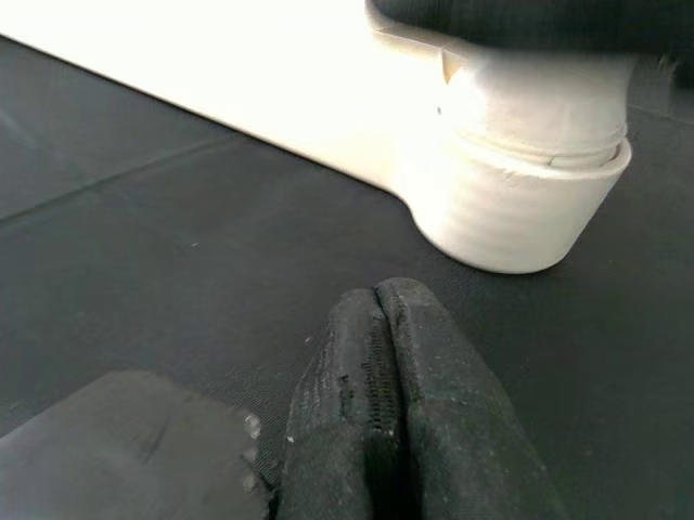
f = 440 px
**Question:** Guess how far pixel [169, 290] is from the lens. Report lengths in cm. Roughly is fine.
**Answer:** about 17 centimetres

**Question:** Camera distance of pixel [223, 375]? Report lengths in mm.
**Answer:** about 134 millimetres

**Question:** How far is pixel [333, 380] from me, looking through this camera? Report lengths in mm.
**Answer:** about 64 millimetres

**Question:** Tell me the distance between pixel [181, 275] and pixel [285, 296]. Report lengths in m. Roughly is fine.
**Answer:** about 0.04 metres

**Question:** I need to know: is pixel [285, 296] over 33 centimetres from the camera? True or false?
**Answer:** false

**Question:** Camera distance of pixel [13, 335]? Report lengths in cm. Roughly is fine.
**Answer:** about 15 centimetres

